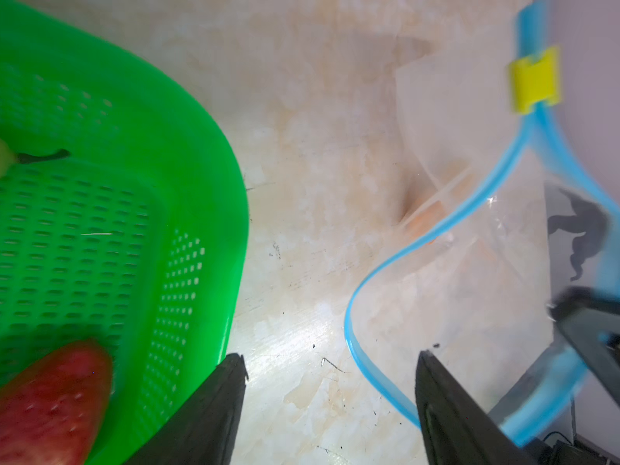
Tell me if the green basket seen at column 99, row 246 is further right than the fingers.
Nope
Along the approach vector, what's the offset from the TCP to the green basket? Answer in a sentence.
The along-axis distance from the fingertips to the green basket works out to 0.090 meters.
